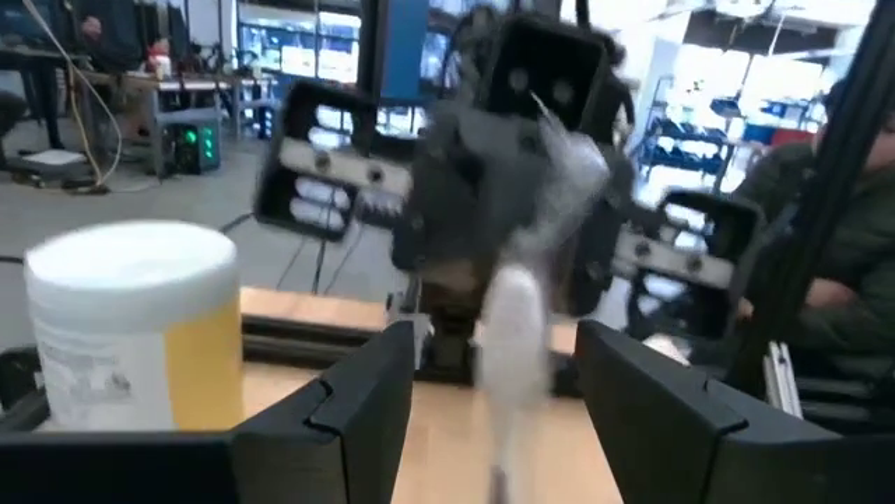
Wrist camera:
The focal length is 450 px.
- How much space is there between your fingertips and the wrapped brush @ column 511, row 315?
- The wrapped brush @ column 511, row 315 is 0.018 meters away.
